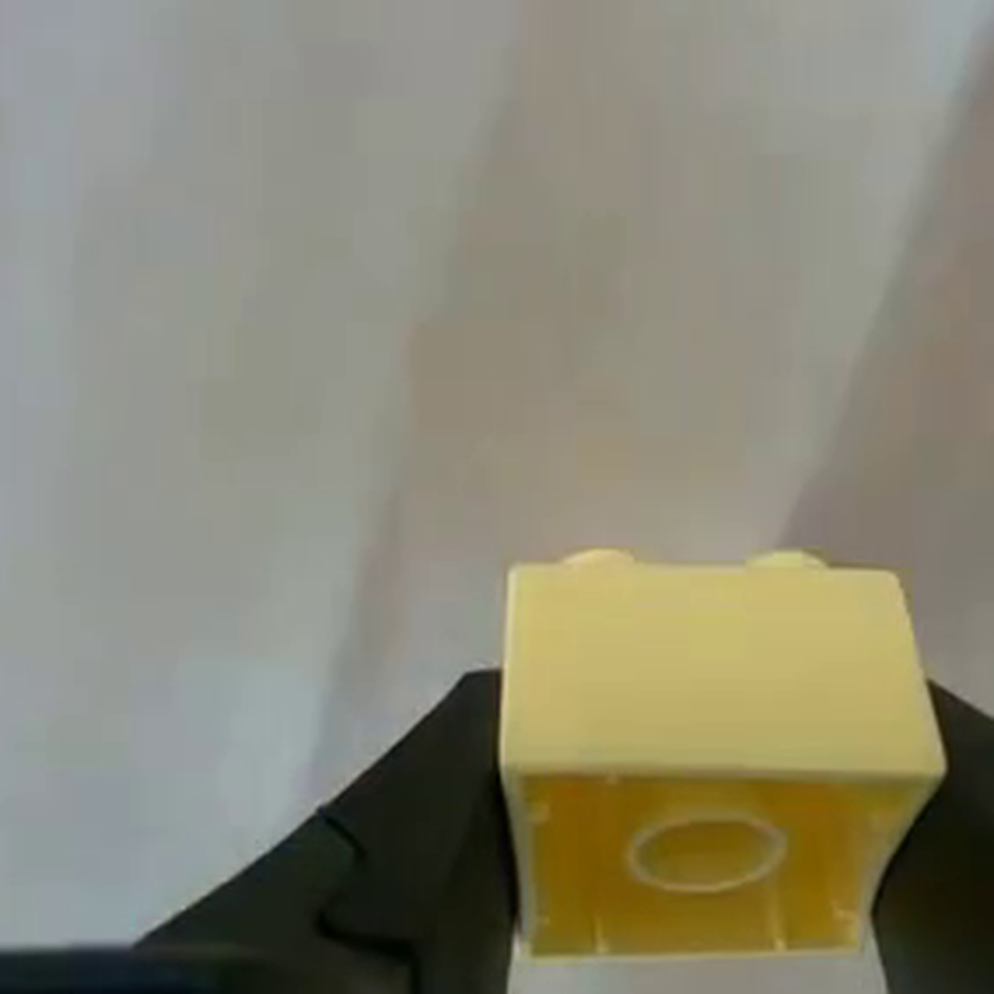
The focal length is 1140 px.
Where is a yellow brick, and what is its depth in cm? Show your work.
Position in the image: (722, 750)
Edge pixels: (502, 754), (939, 754)
Size in the image = 939 - 502 = 437 px
Actual size ≈ 3.2 cm
Distance from the camera = focal length · actual size / size in the image = 1140 · 3.2 / 437 = 8.3 cm
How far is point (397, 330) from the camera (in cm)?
11.8
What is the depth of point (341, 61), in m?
0.11
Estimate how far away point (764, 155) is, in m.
0.12
